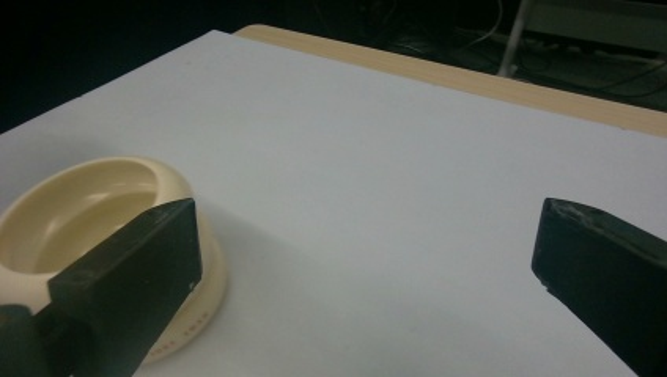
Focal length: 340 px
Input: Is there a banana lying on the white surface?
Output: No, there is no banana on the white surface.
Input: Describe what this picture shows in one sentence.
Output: A cream-coloured round bowl sits on a white surface, partly behind one of two dark gripper fingers, with a wooden edge and a dark background beyond.
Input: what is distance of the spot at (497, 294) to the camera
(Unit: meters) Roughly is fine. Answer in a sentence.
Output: That's 0.23 meters.
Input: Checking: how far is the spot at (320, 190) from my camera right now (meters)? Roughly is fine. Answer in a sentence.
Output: It's 0.31 meters away.
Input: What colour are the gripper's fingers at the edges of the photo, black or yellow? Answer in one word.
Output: Black
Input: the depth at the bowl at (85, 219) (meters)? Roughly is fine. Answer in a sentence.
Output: I'd say 0.21 meters.
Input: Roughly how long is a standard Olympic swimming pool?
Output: 50 metres
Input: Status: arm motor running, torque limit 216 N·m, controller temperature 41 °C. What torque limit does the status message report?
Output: The reported torque limit is 216 N·m.
